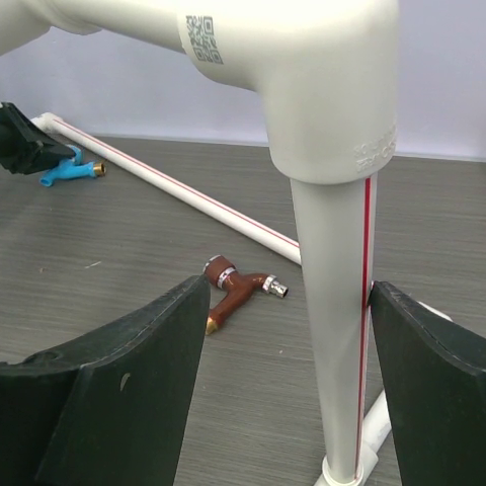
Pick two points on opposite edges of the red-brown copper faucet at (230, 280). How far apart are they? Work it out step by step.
Actual size ≈ 7.1 cm
Opposite edges: (218, 255), (243, 304)
Apparent size = √((243 − 218)² + (304 − 255)²) = 55 px
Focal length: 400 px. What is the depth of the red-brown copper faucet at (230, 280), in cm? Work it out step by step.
Depth = focal length × actual size ÷ apparent size = 400 × 7.1 ÷ 55 = 51.6 cm
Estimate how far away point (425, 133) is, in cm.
70.2
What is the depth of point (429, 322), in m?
0.099
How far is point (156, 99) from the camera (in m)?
0.774
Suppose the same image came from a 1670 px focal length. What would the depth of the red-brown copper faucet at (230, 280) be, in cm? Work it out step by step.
Depth = focal length × actual size ÷ apparent size = 1670 × 7.1 ÷ 55 = 215.6 cm
